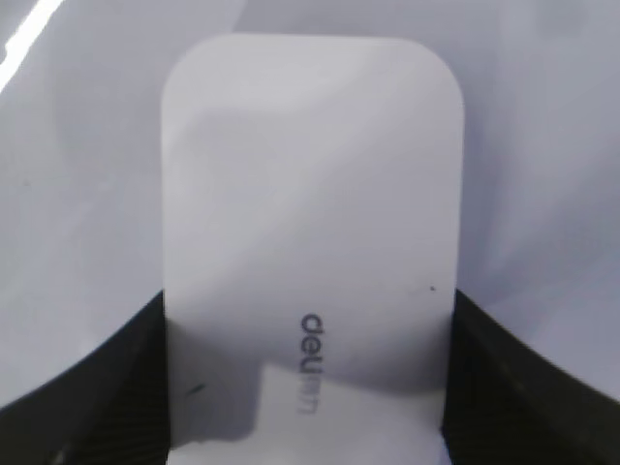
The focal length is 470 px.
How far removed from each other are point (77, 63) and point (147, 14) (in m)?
0.02

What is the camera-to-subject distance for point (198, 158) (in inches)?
3.74

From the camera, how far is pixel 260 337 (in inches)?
4.04

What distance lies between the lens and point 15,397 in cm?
14.2

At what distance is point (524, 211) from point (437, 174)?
0.149 feet

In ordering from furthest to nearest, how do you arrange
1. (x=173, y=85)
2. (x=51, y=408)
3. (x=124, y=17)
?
(x=124, y=17), (x=173, y=85), (x=51, y=408)

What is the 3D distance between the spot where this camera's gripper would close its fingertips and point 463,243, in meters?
0.05

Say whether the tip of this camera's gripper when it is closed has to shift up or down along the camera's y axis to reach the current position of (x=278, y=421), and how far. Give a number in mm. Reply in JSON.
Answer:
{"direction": "down", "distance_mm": 21}

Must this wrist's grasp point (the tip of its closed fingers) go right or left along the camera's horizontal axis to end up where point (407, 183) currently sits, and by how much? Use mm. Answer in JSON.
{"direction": "right", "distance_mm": 21}

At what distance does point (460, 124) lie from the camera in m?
0.10

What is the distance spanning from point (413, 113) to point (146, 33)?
72mm

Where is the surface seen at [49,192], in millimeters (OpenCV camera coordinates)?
(-72, -6, 131)

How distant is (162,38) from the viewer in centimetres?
12.1

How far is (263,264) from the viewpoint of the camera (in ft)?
0.33

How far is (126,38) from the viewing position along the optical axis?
0.399ft

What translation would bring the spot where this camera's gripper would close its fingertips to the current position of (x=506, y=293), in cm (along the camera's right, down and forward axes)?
(5.6, -0.3, 1.3)

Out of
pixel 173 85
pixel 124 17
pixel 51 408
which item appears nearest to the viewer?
pixel 51 408

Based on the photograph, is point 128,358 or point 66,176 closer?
point 128,358

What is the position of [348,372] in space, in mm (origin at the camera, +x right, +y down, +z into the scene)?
(8, 35, 105)

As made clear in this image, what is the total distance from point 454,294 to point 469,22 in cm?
6.8

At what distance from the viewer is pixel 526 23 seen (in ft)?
0.39

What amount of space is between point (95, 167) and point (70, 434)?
84 millimetres

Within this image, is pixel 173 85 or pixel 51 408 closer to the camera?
pixel 51 408

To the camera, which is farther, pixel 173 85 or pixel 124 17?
pixel 124 17

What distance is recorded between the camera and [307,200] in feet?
0.32

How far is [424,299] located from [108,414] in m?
0.06

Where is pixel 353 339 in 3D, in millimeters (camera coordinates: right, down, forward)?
(9, 27, 103)
